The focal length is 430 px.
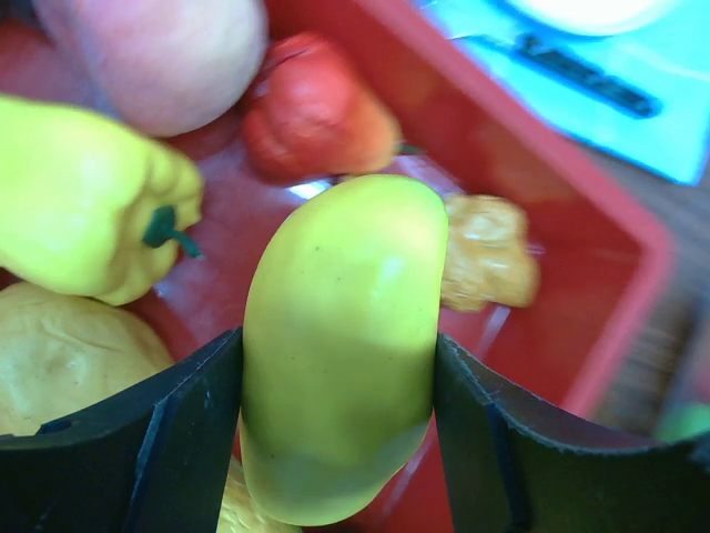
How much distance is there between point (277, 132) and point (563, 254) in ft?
0.595

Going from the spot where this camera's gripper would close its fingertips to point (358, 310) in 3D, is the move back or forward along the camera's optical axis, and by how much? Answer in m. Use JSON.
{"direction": "back", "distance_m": 0.037}

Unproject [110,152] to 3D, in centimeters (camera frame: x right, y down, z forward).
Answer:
(-8.6, -4.0, 14.6)

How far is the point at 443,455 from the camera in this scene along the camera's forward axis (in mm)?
123

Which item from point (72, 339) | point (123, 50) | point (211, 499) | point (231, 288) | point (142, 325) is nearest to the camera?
point (211, 499)

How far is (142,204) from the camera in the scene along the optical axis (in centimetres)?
16.1

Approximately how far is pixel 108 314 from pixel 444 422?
0.139 meters

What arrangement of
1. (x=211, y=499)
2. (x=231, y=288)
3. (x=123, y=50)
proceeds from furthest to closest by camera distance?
1. (x=231, y=288)
2. (x=123, y=50)
3. (x=211, y=499)

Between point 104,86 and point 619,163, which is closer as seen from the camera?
point 104,86

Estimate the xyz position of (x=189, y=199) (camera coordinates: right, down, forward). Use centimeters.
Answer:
(-7.5, -3.1, 18.6)

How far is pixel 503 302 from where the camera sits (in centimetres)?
25.7

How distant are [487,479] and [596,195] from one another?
0.162 m

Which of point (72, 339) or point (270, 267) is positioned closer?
point (270, 267)

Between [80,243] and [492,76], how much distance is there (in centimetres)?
16.6

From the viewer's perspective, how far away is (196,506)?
99 mm

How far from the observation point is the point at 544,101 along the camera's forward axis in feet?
0.870

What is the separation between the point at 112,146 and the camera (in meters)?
0.146

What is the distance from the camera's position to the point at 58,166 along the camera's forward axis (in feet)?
0.457

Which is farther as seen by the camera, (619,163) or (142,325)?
(619,163)

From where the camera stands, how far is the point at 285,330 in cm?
11.5

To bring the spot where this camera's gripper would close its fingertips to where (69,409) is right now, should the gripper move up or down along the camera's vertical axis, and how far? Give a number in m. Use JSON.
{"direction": "down", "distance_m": 0.028}

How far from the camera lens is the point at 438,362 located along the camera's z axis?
5.00 inches

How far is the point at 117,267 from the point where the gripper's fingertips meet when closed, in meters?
0.086

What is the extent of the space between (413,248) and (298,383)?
47 mm

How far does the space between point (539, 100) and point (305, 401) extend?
238mm

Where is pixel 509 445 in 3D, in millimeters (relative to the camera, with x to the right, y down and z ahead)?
(24, 29, 71)

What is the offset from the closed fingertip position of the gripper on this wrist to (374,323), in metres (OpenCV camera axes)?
(0.011, -0.011, -0.036)
